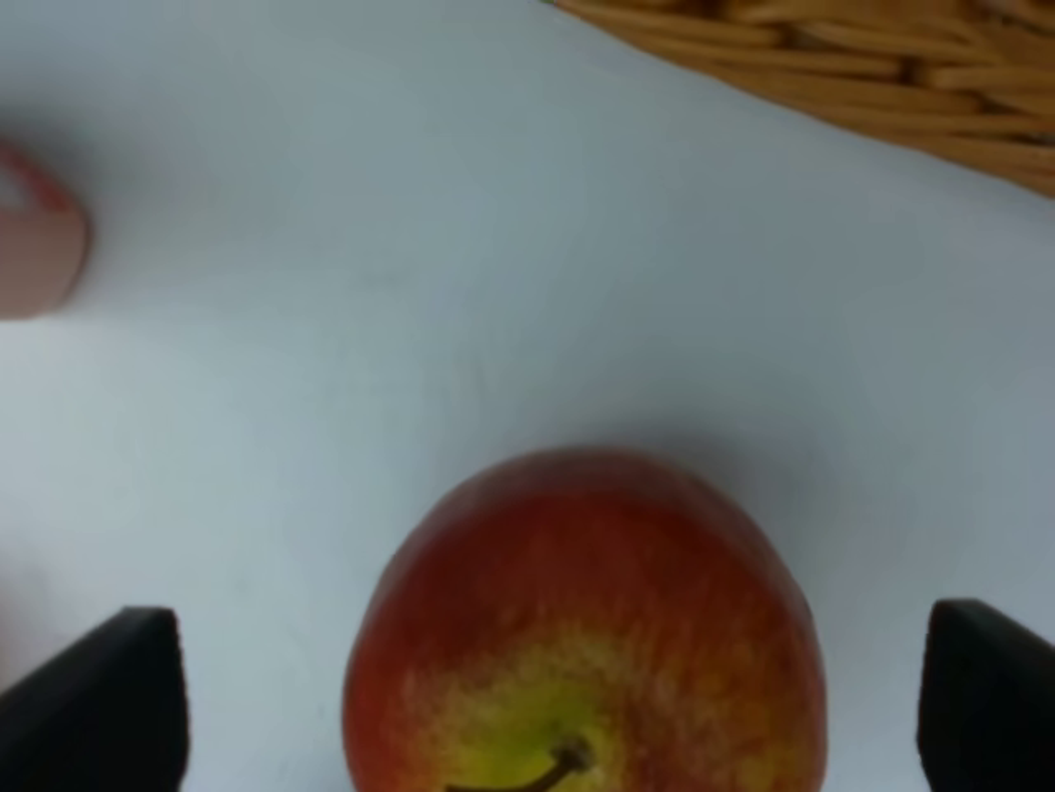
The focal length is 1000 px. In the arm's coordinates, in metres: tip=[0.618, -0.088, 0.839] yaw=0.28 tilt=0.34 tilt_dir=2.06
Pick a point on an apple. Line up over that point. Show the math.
Apple: at (587, 626)
Going straight down, the gripper lands at: (555, 588)
Gap right in the picture ~ 0.005 m
Gap up in the picture ~ -0.006 m
Picture right, in the arm's axes = (cos(yaw), sin(yaw)) = (cos(0.28), sin(0.28)) = (0.961, 0.276)
Picture up, in the arm's axes = (-sin(yaw), cos(yaw)) = (-0.276, 0.961)
Move = gap right * picture right + gap up * picture up = 0.005 * (0.961, 0.276) + (-0.006) * (-0.276, 0.961) = (0.006, -0.004) m
Target = tip + move = (0.618, -0.088) + (0.006, -0.004) = (0.624, -0.092) m
Length of the move = sqrt(0.006**2 + (-0.004)**2) = 0.007 m
Lined up before the move (within 0.02 m)? 0.007 < 0.02, so yes
